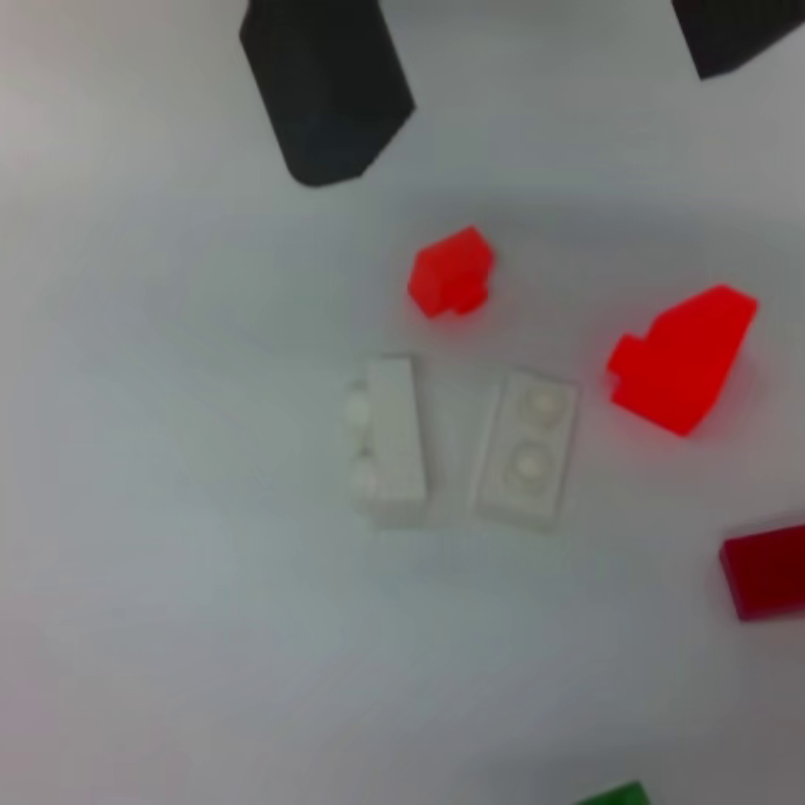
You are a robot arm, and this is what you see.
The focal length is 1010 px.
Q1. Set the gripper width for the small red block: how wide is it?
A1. Just about 2.0 cm.

